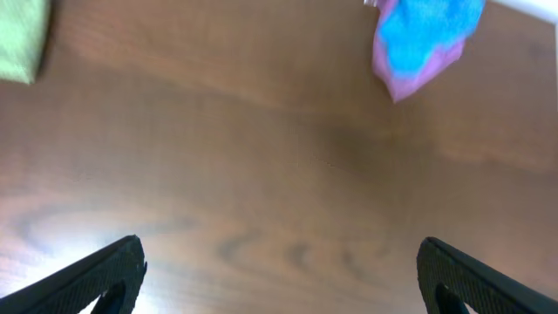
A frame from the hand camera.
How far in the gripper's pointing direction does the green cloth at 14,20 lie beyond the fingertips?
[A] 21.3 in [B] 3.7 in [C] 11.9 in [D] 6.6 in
[C]
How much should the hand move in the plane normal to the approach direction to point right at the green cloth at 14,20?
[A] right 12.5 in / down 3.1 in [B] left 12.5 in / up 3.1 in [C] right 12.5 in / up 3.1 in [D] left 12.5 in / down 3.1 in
[B]
